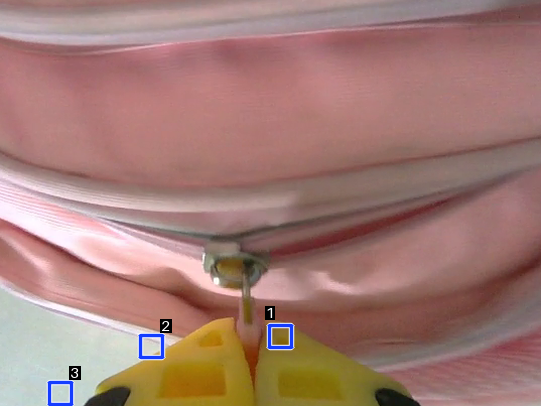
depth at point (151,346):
18.8cm.
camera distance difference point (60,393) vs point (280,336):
10.9cm.
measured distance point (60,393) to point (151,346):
5.6cm.
